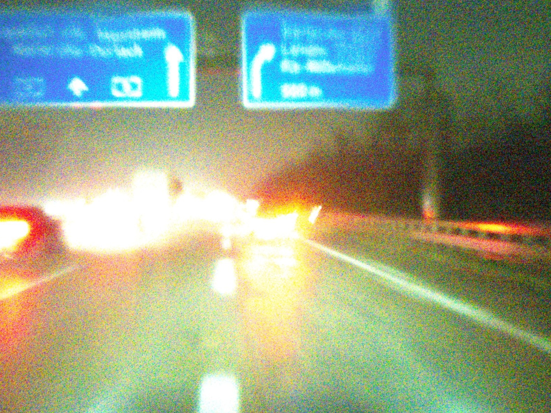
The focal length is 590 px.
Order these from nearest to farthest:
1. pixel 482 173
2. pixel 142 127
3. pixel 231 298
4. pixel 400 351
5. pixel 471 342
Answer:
pixel 400 351, pixel 471 342, pixel 231 298, pixel 142 127, pixel 482 173

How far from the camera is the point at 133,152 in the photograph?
76.9 feet

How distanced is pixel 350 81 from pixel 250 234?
717cm

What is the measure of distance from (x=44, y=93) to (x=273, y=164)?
938 cm

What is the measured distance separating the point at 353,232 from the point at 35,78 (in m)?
13.9

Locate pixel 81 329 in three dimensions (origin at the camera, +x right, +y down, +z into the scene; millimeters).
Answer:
(-2385, 1448, 7226)

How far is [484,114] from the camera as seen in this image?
30.2m

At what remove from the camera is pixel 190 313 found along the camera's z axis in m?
8.64

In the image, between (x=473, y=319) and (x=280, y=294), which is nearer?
(x=473, y=319)

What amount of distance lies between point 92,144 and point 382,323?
1814 centimetres

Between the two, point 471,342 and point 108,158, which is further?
point 108,158

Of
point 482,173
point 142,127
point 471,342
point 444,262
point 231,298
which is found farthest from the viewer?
point 482,173

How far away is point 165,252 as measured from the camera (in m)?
23.4

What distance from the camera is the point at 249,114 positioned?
931 inches

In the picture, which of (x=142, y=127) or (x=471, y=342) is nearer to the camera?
(x=471, y=342)

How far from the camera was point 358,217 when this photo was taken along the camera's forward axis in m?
24.3

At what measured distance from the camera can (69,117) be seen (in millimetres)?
23145

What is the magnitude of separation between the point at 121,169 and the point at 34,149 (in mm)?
3467

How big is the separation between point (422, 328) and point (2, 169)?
65.7 feet

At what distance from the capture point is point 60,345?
646cm

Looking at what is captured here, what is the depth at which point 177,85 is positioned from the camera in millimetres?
23313

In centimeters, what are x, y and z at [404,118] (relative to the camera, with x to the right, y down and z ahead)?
(519, -339, 2398)

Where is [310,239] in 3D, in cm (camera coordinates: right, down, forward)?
(141, 128, 2405)
